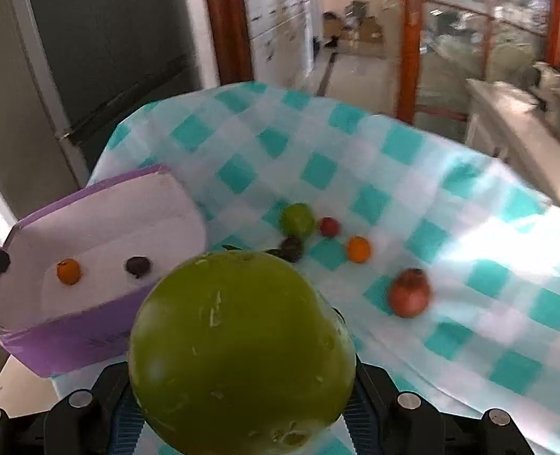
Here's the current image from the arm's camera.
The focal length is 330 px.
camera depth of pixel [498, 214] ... 39 centimetres
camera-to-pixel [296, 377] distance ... 7 centimetres
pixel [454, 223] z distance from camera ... 44 centimetres
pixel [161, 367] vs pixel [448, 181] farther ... pixel [448, 181]
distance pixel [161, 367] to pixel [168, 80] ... 122 centimetres
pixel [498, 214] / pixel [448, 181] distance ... 9 centimetres
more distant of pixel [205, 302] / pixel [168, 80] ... pixel [168, 80]
